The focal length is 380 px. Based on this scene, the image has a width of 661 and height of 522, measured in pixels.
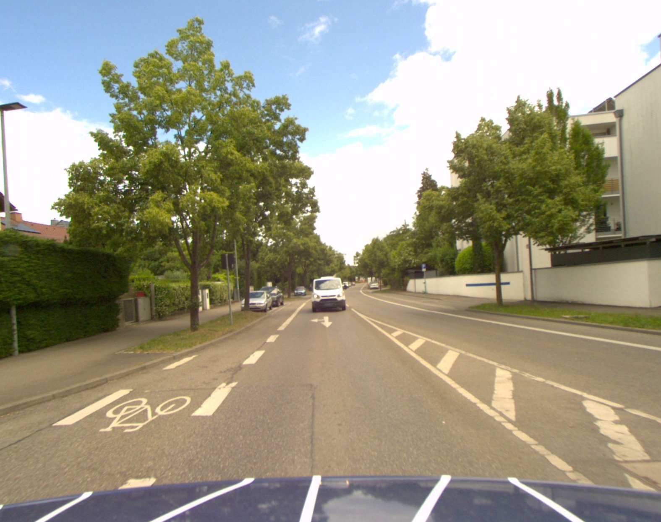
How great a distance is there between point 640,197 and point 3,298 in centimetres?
2576

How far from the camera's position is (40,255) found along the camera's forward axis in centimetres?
959

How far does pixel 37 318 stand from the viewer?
385 inches

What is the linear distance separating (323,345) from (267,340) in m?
2.29

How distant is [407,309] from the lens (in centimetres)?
2154

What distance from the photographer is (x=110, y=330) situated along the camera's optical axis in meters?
13.4

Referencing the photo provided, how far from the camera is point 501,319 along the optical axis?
48.0ft

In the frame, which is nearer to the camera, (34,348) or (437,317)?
(34,348)

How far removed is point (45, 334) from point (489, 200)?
1607 cm

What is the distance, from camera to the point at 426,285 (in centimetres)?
4043

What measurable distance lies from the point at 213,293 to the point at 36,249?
59.5 feet

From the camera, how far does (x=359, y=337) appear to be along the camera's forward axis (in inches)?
449

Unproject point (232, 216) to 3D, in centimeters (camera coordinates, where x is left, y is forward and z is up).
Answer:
(411, 1577, 180)

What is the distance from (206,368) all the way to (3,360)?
198 inches

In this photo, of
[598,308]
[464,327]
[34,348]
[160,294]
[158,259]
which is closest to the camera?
[34,348]

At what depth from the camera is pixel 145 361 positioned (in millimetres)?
8460

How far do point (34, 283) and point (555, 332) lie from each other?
13.8 m

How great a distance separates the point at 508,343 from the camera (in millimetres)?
9432

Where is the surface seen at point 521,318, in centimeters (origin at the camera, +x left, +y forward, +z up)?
(-695, 1413, -216)

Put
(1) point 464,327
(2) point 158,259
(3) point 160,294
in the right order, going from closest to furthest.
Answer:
(1) point 464,327
(3) point 160,294
(2) point 158,259

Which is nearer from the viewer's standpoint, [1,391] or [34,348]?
[1,391]

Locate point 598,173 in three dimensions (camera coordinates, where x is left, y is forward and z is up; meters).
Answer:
(-12.83, 19.22, 4.13)

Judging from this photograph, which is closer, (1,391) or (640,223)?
(1,391)
